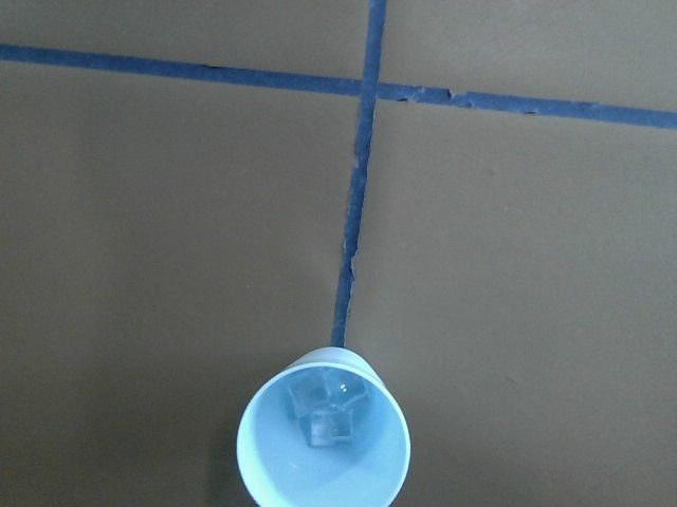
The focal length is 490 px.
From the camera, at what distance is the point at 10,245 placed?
0.302m

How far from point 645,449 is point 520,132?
20.5 cm

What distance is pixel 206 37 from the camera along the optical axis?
29.6 cm

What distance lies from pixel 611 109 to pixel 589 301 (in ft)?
0.378

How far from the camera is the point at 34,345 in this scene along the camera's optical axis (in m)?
0.303

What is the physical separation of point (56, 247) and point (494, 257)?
26.8 cm

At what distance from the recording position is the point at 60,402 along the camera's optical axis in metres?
0.303

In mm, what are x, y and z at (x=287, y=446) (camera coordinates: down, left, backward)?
(108, 29, -271)

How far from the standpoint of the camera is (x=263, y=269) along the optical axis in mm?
298

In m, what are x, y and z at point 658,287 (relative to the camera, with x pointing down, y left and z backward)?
(0.022, -0.190, -0.291)

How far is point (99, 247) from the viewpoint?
0.300 metres

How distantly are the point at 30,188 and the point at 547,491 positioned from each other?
1.202 ft

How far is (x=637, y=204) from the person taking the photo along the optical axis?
290 mm

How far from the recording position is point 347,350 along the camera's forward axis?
0.297 meters

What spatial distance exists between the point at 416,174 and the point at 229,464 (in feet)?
0.692

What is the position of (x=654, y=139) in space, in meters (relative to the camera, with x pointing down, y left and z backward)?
(-0.067, -0.187, -0.289)

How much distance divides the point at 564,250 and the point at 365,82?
15.6cm

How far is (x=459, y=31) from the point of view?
29.1 centimetres
